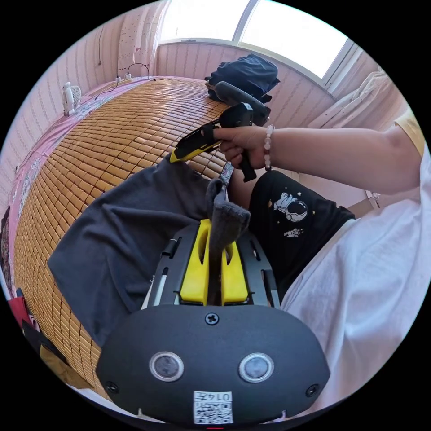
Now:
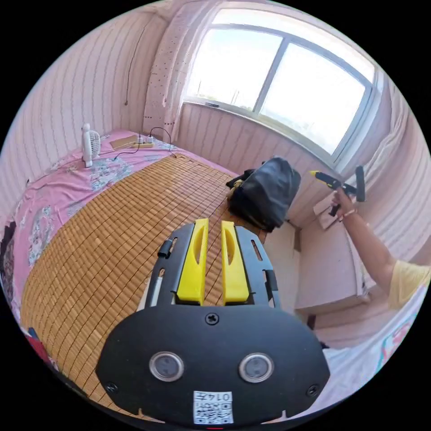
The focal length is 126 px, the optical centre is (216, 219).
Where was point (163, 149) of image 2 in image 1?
[142, 79]
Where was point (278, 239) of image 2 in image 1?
hidden
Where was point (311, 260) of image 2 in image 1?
[309, 176]
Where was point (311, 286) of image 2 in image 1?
hidden
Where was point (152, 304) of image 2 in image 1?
on the gripper
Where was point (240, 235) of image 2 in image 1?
moved
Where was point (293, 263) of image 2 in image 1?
hidden
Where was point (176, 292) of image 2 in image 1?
on the gripper
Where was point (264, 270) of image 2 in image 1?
on the gripper
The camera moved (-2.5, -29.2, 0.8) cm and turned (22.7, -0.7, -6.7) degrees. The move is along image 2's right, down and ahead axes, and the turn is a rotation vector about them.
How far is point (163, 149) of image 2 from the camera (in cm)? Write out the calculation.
In image 1: (142, 79)
Lens distortion: too large to triangulate
Depth ≈ 81.5 cm
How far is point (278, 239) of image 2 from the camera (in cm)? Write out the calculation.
In image 1: hidden, so can't triangulate
Depth ≈ 117.7 cm
